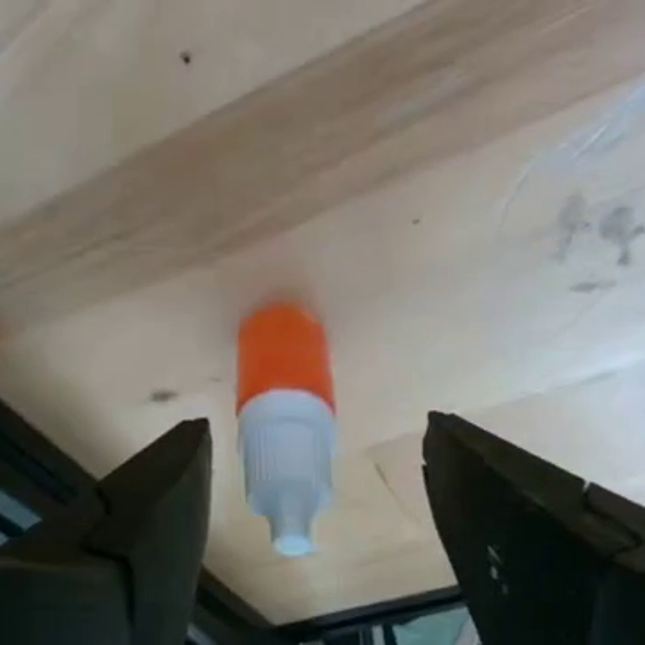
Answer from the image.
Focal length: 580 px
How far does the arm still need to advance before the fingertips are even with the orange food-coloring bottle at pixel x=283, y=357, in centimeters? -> 0.6 cm
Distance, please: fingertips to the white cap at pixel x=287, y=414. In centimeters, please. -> 0.9 cm
